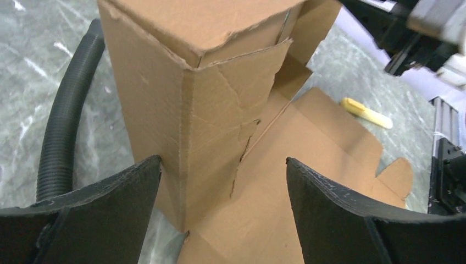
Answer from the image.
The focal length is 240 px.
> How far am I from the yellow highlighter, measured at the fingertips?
Approximately 14.6 in.
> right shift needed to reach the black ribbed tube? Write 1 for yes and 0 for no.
0
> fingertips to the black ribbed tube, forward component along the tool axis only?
Approximately 1.3 in.
